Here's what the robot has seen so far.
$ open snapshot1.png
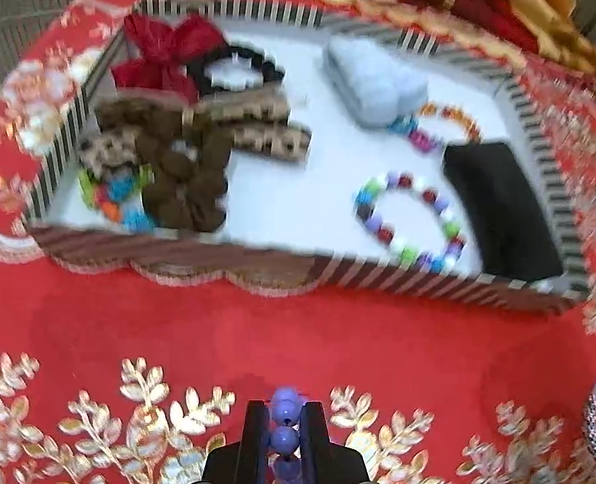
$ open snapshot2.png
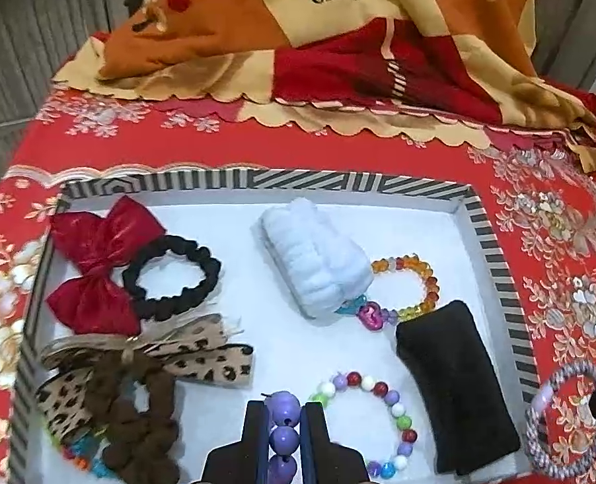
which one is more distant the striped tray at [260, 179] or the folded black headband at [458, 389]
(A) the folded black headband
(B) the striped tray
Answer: B
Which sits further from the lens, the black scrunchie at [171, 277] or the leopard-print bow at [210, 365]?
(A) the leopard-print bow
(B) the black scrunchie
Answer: B
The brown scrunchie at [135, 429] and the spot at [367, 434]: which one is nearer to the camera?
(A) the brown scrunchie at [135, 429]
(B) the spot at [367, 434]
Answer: A
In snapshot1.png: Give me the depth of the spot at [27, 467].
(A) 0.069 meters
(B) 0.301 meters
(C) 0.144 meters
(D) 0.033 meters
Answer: C
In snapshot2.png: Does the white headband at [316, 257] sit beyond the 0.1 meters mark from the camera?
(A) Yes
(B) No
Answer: A
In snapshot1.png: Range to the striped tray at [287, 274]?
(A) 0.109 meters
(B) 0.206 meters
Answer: B
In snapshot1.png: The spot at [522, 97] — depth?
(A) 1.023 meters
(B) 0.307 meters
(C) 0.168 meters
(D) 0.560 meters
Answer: B
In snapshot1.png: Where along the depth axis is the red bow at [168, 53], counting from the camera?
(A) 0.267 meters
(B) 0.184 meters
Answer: A
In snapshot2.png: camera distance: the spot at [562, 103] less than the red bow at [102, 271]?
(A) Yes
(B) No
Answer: B
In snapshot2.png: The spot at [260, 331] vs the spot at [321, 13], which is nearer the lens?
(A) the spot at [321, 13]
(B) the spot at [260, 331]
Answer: B
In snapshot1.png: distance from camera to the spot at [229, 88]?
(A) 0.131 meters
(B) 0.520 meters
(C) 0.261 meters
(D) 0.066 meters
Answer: C
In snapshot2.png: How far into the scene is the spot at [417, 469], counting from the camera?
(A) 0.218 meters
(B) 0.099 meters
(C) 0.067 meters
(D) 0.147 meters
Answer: A
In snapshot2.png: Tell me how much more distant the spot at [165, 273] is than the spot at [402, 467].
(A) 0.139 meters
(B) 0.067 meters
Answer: B
